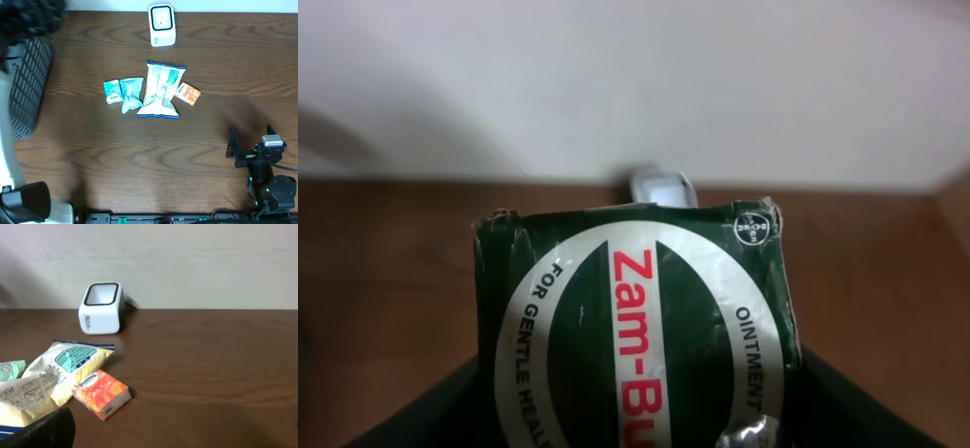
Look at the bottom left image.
Tell me which way, left or right, the TCP should go for the scanner near (100, 307). Reply in plain English.
Going by the photo, left.

Could you estimate how far the orange box near (101, 393) is from the fingertips of the gripper? (in inches) Reply in plain English.
I'd put it at 9.4 inches.

